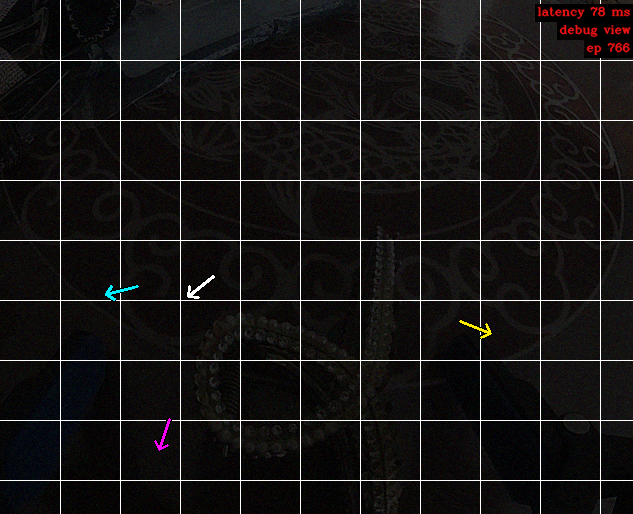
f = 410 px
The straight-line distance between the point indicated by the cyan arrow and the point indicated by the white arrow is 0.03 m.
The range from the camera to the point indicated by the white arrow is 0.12 m.
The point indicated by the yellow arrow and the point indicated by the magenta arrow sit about 0.11 m from each other.
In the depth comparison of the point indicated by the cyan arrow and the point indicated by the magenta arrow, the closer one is the point indicated by the magenta arrow.
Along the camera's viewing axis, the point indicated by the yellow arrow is 0.12 m out.
